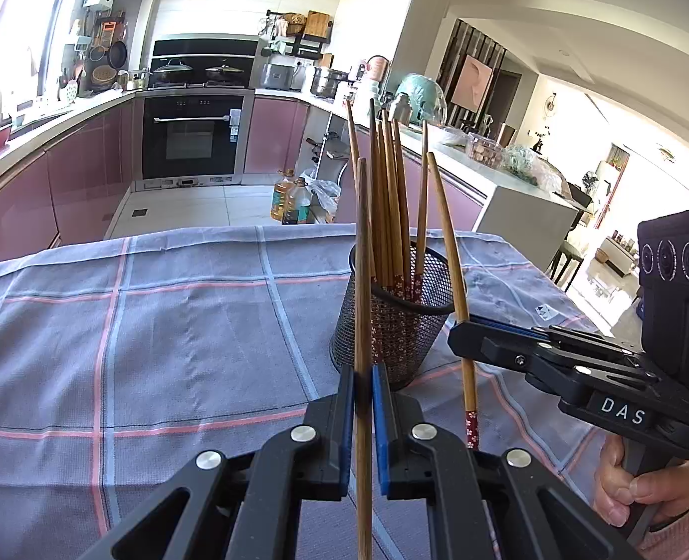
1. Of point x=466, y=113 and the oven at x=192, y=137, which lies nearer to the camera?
The oven at x=192, y=137.
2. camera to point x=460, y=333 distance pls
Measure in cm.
14.7 centimeters.
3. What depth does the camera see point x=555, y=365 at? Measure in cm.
10.7 centimeters.
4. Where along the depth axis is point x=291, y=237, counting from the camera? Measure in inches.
15.0 inches.
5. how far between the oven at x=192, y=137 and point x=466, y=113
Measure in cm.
307.3 centimeters.
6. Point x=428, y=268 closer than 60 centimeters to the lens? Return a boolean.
True
